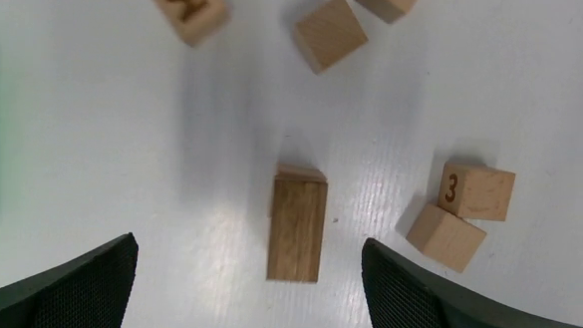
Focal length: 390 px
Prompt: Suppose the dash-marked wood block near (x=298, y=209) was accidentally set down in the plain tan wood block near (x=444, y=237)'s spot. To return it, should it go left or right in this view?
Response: Left.

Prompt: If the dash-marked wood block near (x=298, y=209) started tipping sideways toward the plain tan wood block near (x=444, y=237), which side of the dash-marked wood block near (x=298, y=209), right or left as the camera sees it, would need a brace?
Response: Right.

